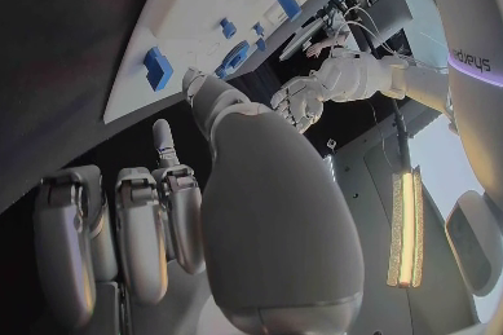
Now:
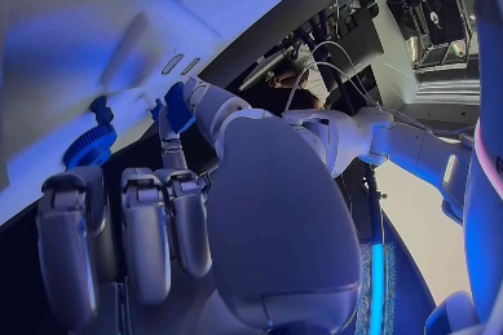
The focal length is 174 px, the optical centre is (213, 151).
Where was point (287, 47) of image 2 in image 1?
[323, 16]
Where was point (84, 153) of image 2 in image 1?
[236, 54]
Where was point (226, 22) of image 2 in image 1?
out of view
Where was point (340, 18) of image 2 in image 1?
out of view
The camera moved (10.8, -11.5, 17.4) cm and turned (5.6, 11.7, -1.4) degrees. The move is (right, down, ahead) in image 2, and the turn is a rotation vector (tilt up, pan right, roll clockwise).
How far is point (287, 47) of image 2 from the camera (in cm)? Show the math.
Match in image 1: (323, 16)
Lens distortion: too large to triangulate
Depth: about 129.9 cm
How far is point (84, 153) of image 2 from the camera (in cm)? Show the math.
Match in image 1: (236, 54)
Lens distortion: too large to triangulate
Depth: about 14.3 cm
